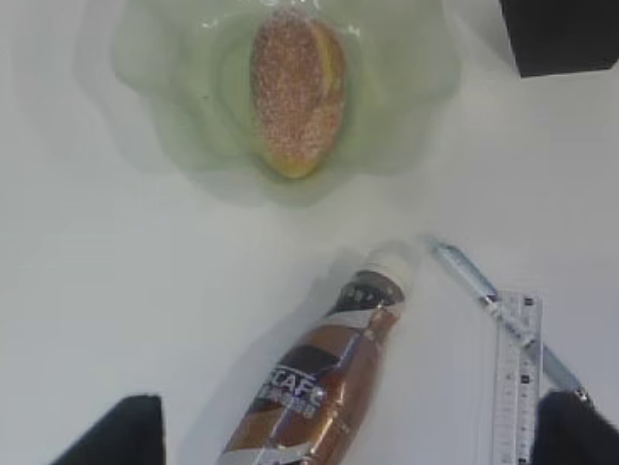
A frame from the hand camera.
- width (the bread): 5.8 centimetres
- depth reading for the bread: 50.9 centimetres
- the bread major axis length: 10.6 centimetres
